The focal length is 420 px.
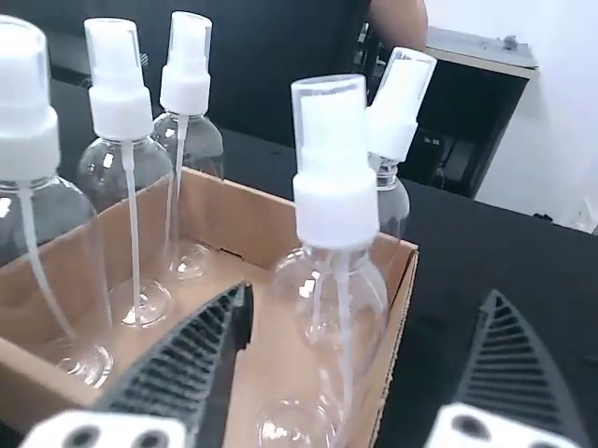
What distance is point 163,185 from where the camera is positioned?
194mm

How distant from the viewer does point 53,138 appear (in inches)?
4.89

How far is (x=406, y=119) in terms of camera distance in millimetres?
167

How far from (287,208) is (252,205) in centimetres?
2.1

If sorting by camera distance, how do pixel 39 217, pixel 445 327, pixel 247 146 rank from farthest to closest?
pixel 247 146, pixel 445 327, pixel 39 217

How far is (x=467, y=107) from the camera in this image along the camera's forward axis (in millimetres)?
1360

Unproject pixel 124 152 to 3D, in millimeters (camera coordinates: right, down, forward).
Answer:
(-67, -27, 168)

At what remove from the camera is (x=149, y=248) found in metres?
0.216

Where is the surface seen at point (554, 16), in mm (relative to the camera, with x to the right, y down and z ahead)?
(738, -577, 1199)

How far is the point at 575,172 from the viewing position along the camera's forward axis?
1195mm

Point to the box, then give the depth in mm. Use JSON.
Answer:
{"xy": [248, 218], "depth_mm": 252}

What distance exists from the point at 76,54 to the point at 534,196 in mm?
1677

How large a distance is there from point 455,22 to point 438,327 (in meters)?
1.427

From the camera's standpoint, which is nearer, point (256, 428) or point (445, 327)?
point (256, 428)

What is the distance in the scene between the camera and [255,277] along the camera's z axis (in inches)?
9.97

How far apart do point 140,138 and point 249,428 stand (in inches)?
5.02

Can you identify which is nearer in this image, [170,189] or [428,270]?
[170,189]

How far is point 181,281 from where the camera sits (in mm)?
242
